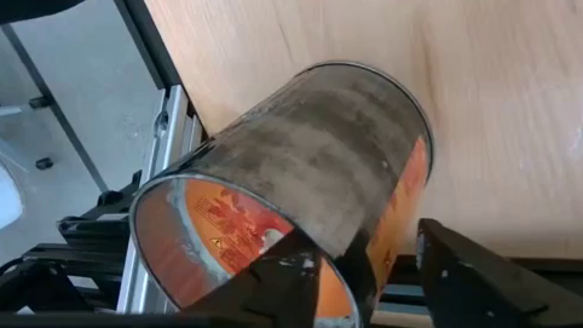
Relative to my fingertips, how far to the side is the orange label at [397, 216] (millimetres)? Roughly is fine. It's 12 mm right.
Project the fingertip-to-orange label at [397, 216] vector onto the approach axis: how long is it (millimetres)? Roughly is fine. 21 mm along the approach axis.
